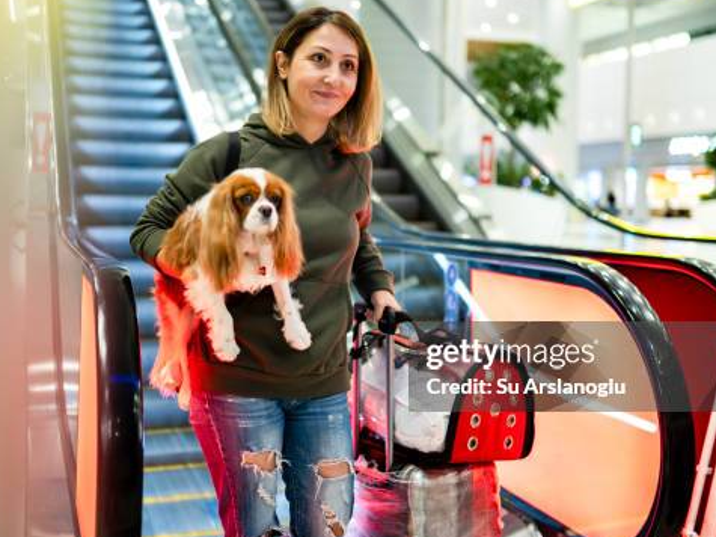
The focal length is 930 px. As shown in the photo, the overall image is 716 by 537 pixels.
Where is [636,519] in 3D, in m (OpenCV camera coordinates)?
(0.98, 0.88, 3.30)

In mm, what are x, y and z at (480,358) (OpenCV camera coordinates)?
(335, 246, 2561)

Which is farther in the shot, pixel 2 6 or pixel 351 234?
pixel 2 6

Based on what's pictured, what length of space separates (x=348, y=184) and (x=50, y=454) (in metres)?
2.13

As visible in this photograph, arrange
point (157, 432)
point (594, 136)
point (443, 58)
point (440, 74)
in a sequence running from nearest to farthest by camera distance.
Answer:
point (157, 432) → point (440, 74) → point (443, 58) → point (594, 136)

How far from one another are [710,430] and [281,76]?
162cm

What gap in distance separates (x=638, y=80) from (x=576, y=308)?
21.4 metres

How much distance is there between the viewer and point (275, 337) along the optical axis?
1.99 m

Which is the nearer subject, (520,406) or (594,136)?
(520,406)

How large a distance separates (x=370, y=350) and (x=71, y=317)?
1307 mm

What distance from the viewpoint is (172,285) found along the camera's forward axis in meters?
2.00

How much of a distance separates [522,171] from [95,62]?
430cm

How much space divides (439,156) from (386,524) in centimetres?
647

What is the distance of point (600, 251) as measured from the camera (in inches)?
174

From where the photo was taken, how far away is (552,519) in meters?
3.78

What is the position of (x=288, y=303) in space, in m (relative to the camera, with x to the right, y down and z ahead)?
(-0.15, 0.07, 1.96)

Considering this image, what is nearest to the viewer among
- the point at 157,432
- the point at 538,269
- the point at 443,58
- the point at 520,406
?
the point at 520,406

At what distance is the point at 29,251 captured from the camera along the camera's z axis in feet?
13.9

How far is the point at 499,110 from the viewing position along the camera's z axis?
16443 mm

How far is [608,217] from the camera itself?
6.88 metres

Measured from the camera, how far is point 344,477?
2.16 meters

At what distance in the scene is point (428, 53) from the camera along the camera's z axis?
8.89 m

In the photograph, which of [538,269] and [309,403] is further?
[538,269]
